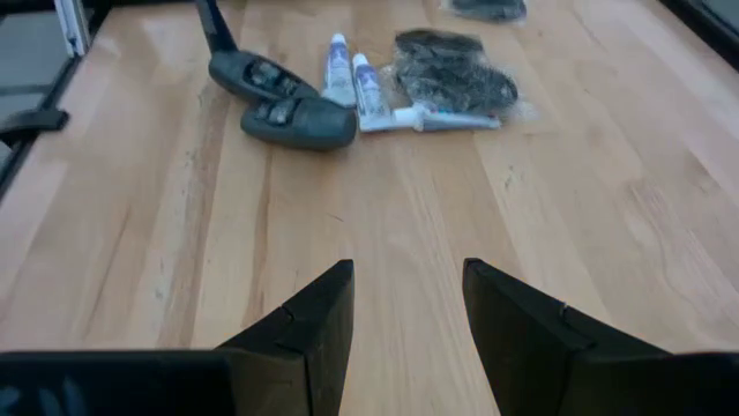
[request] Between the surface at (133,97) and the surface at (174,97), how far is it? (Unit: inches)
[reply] I'd say 1.8 inches.
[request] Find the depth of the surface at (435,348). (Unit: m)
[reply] Roughly 0.241 metres.
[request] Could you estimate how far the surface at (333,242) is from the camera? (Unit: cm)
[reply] It's roughly 28.9 centimetres from the lens.
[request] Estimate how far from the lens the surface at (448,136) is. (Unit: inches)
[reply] It's about 13.7 inches away.
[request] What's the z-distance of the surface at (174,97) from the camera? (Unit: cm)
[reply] Somewhere near 39.4 centimetres.
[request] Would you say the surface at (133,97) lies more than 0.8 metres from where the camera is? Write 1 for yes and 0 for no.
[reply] 0
